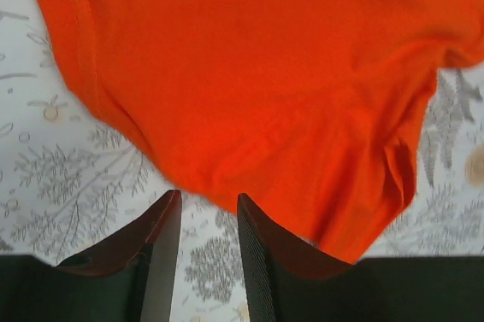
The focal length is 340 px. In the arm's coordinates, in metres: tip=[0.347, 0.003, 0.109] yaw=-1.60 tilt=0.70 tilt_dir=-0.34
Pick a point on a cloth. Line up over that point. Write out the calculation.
Cloth: at (225, 59)
Going straight down, the gripper lands at: (178, 159)
Error right in the picture ≈ 0.033 m
Error up in the picture ≈ 0.066 m
Picture right, in the arm's axes = (cos(yaw), sin(yaw)) = (cos(-1.60), sin(-1.60)) = (-0.029, -1.000)
Picture up, in the arm's axes = (-sin(yaw), cos(yaw)) = (1.000, -0.029)
Move = error right * picture right + error up * picture up = 0.033 * (-0.029, -1.000) + 0.066 * (1.000, -0.029) = (0.065, -0.035) m
New position = tip + move = (0.347, 0.003) + (0.065, -0.035) = (0.412, -0.032) m
Length of the move = sqrt(0.065^2 + (-0.035)^2) = 0.074 m
Lined up already (within 0.02 m)? 0.074 >= 0.02, so no
